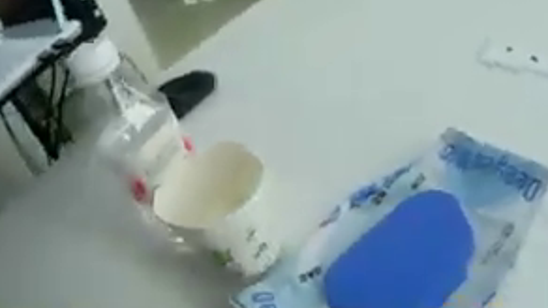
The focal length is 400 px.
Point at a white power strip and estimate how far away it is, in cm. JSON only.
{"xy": [511, 57], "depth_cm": 35.5}
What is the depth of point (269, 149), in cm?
38.4
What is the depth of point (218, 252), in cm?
24.2
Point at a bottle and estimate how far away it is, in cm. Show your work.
Pixel: (115, 113)
Opposite edges: (68, 61), (166, 170)
Size in pixels = sqrt((166 - 68)**2 + (170 - 61)**2) = 147 px
Real size ~ 9.6 cm
Distance from the camera = focal length * real size / size in pixels = 400 * 9.6 / 147 = 26.1 cm
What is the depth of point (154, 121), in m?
0.253
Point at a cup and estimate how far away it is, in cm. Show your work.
Pixel: (211, 198)
Opposite edges: (194, 247), (264, 166)
Size in pixels = sqrt((264 - 194)**2 + (247 - 166)**2) = 107 px
Real size ~ 6.6 cm
Distance from the camera = focal length * real size / size in pixels = 400 * 6.6 / 107 = 24.7 cm
